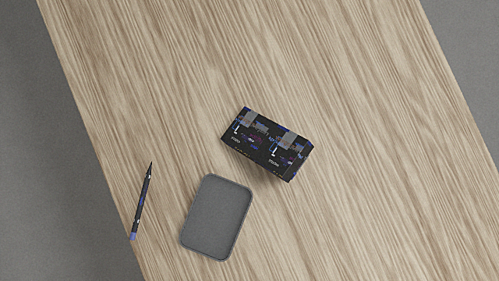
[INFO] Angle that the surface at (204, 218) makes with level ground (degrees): 0°
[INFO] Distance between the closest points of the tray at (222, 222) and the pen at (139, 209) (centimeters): 7.4 centimetres
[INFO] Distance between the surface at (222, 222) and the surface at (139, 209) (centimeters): 14.7 centimetres
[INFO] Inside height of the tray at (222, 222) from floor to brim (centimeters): 1.1 centimetres
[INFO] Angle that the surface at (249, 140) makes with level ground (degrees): 39°
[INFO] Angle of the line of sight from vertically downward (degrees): 7°
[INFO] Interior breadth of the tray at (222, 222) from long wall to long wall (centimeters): 9.1 centimetres
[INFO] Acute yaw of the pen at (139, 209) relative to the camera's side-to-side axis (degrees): 77°
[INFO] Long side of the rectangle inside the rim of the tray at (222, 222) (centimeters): 13.3 centimetres
